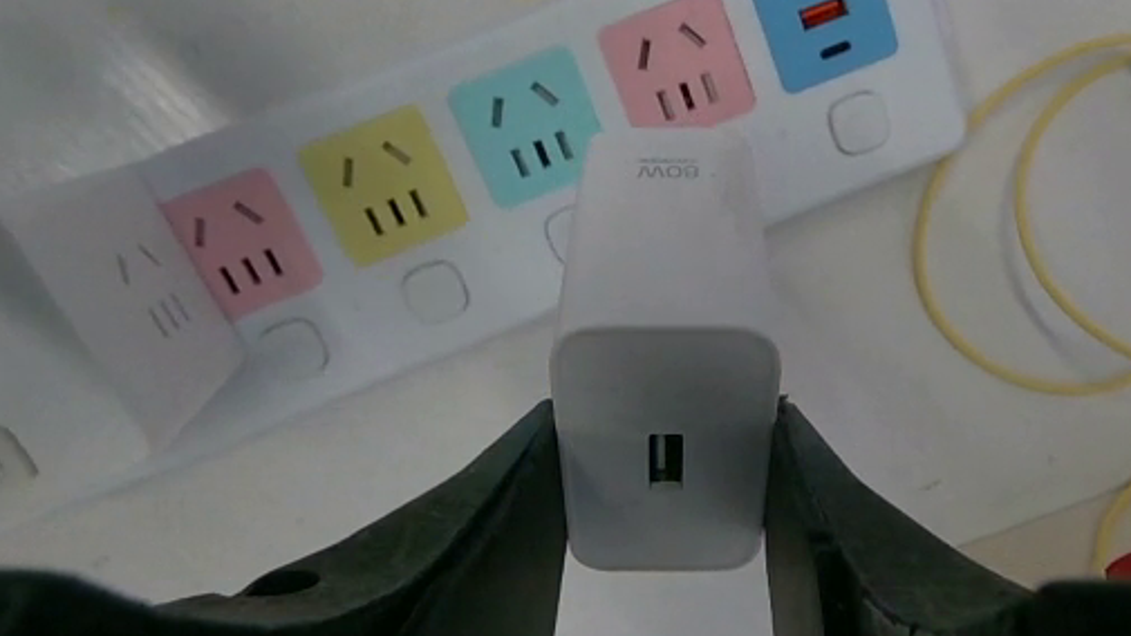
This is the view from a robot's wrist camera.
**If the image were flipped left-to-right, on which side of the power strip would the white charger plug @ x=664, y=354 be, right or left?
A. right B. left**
B. left

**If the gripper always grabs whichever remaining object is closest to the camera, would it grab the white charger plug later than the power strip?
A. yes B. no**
B. no

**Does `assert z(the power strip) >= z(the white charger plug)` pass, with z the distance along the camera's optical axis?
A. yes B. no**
A. yes

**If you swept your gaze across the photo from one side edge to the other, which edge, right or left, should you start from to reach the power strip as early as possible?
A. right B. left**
B. left

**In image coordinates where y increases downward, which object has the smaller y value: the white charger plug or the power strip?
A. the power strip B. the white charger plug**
A. the power strip

